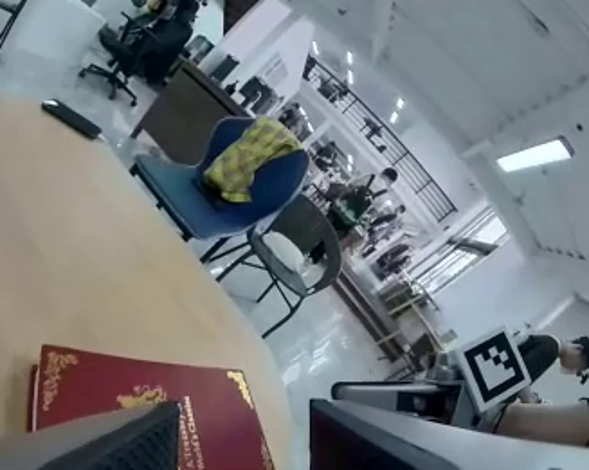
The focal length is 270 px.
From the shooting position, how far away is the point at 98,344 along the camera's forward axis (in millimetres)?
257

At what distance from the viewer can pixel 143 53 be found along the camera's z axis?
84.00 inches

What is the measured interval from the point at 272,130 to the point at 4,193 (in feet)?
3.163

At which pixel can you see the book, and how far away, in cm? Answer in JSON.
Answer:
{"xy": [105, 391], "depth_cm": 18.5}

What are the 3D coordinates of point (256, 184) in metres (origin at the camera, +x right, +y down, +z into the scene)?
(-0.151, -0.209, 1.111)

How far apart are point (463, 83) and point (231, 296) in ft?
11.568

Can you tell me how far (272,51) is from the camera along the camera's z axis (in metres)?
4.493

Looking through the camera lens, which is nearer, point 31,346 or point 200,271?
point 31,346

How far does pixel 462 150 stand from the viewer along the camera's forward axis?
370.4 centimetres

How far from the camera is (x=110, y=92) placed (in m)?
2.205

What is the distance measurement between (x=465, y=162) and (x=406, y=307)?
2.293 meters

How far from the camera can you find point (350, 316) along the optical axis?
133.70 inches

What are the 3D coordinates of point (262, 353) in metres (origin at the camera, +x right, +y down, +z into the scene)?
(-0.063, 0.248, 0.529)

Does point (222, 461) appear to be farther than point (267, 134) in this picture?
No

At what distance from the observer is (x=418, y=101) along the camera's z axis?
3802 millimetres

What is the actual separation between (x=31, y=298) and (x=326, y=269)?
1.290m

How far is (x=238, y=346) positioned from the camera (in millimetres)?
482

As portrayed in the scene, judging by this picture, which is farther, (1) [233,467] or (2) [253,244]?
(2) [253,244]
